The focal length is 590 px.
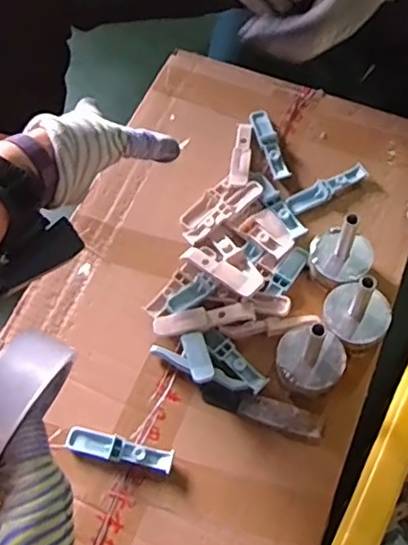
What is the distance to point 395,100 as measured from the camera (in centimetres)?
69.7

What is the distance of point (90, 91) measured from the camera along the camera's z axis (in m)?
1.099

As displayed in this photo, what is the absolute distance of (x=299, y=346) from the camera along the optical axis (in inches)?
21.10

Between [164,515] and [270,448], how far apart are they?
0.110m

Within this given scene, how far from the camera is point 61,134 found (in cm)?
43.8

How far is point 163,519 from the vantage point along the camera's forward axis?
524mm

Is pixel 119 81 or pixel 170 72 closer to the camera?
pixel 170 72

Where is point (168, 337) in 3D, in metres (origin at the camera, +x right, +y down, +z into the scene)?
(-0.035, 0.065, 0.589)

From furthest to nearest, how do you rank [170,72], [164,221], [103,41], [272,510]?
[103,41] → [170,72] → [164,221] → [272,510]

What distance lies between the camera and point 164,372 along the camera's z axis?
0.577 meters

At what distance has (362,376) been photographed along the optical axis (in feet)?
1.851

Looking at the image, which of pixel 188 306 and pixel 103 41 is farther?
pixel 103 41

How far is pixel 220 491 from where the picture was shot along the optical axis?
530 millimetres

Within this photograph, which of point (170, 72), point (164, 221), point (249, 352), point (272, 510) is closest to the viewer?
point (272, 510)

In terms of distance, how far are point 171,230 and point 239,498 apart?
0.902ft

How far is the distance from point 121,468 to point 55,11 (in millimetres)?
614

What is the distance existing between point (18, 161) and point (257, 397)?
0.983 feet

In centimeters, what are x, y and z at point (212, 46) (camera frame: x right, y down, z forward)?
(1.6, -41.3, 107.8)

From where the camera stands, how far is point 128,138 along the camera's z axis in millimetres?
482

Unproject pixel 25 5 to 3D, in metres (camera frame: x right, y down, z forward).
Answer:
(-0.238, -0.356, 0.783)

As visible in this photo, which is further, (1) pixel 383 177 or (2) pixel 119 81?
(2) pixel 119 81

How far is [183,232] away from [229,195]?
64mm

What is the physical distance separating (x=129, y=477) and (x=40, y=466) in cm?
22.5
